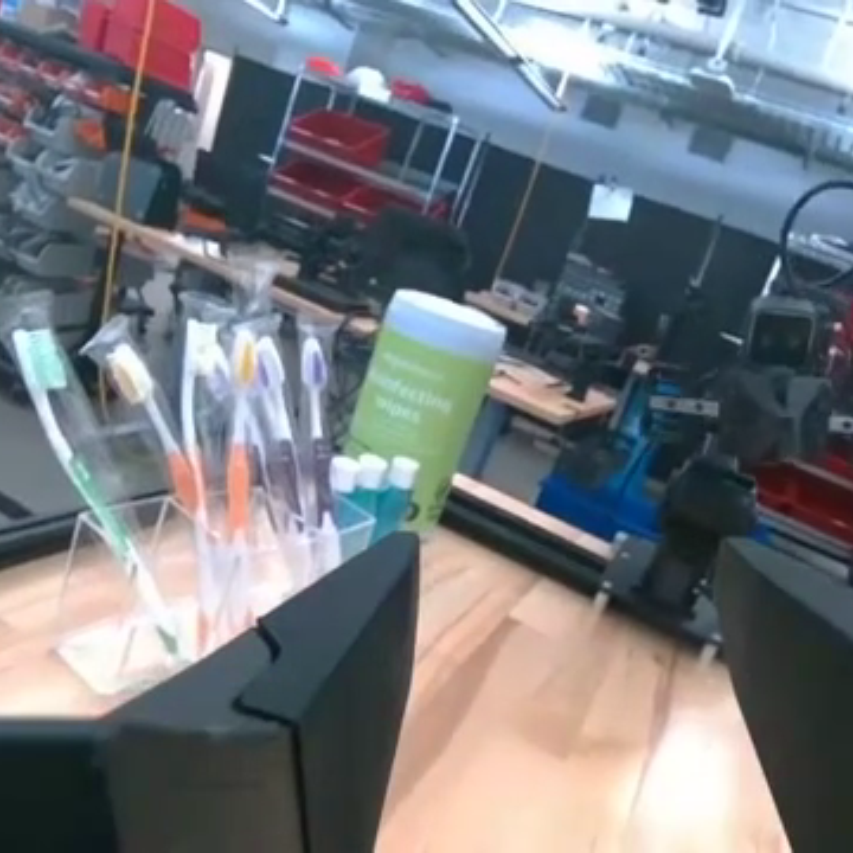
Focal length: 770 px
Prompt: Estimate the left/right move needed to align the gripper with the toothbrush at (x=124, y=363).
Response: 212 millimetres to the left.

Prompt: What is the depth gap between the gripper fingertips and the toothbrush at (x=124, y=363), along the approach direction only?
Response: 302 millimetres.

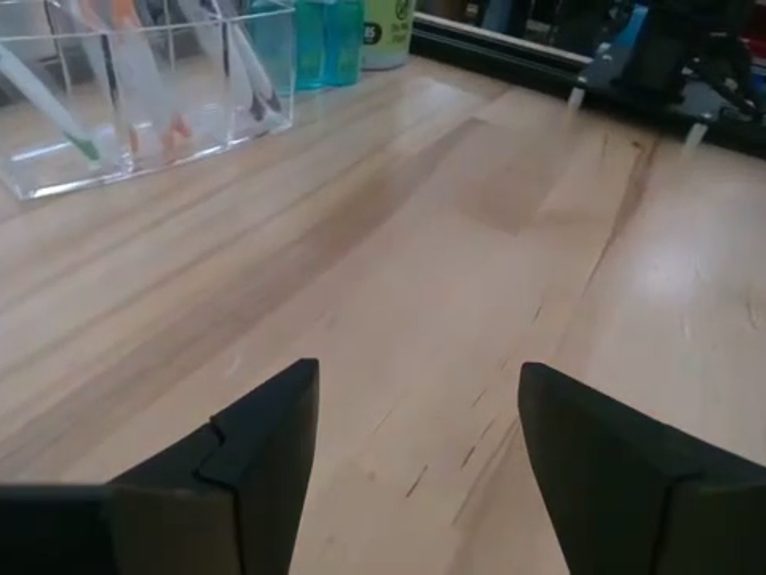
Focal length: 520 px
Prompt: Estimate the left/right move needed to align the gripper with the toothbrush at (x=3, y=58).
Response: 193 millimetres to the left.

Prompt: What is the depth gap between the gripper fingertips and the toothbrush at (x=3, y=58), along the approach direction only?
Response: 180 millimetres.

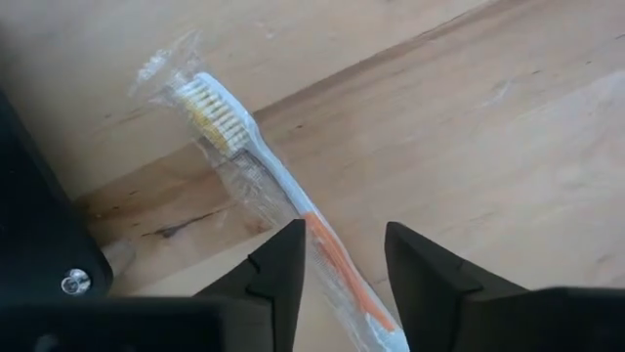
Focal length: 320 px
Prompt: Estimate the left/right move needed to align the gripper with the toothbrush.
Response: 44 millimetres to the left.

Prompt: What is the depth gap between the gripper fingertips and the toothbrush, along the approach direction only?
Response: 22 millimetres.

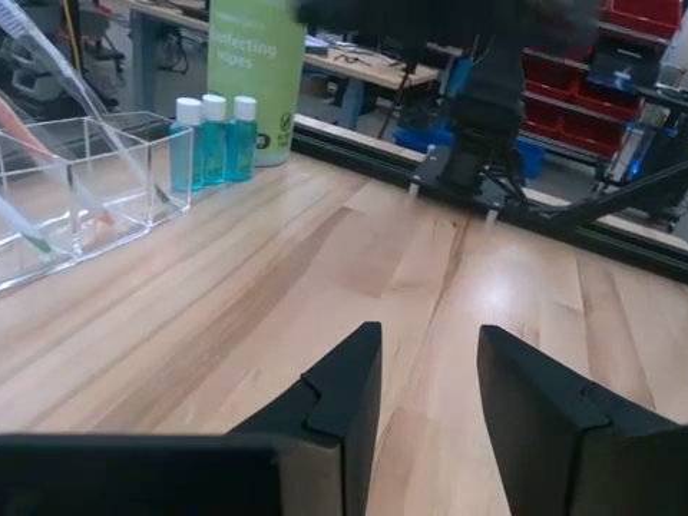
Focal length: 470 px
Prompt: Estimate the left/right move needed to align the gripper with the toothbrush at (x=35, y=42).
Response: 235 millimetres to the left.

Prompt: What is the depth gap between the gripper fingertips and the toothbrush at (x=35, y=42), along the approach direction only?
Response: 227 millimetres.

